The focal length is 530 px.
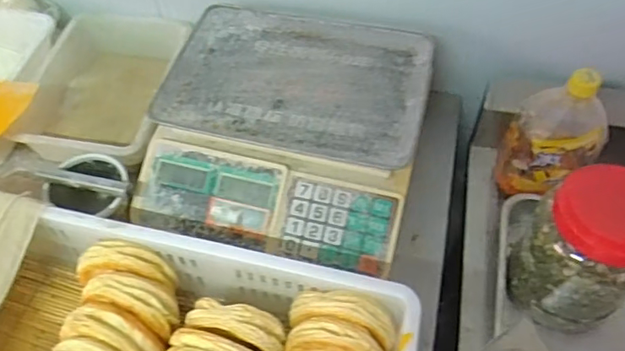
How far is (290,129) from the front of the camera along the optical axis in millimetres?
680

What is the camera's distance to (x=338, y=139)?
667 millimetres

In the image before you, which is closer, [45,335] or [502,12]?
[45,335]

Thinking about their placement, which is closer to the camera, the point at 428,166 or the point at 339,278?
the point at 339,278

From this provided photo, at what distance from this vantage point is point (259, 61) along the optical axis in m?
0.765

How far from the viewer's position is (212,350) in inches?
19.63

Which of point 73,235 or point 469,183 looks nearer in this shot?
point 73,235

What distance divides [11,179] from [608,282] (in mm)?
819

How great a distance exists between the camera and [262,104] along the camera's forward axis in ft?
2.332

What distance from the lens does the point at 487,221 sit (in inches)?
29.89

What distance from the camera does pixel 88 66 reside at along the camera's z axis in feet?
2.964

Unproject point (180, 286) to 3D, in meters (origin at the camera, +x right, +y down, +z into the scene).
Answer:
(-0.160, 0.135, 0.635)

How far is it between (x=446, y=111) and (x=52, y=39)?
0.669 metres

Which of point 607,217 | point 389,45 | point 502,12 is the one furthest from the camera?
point 502,12

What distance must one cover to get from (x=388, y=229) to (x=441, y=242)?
109mm

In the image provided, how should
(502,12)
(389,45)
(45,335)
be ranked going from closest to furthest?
(45,335) → (389,45) → (502,12)

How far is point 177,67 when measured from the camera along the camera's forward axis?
29.66 inches

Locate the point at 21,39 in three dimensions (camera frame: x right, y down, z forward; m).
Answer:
(-0.494, -0.232, 0.883)

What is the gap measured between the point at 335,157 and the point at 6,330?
0.450 meters

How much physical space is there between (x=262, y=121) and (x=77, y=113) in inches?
13.18

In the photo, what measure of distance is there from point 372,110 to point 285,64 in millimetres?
151

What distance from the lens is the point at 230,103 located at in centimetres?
71.1

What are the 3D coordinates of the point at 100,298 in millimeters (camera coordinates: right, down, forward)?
(-222, 129, 544)
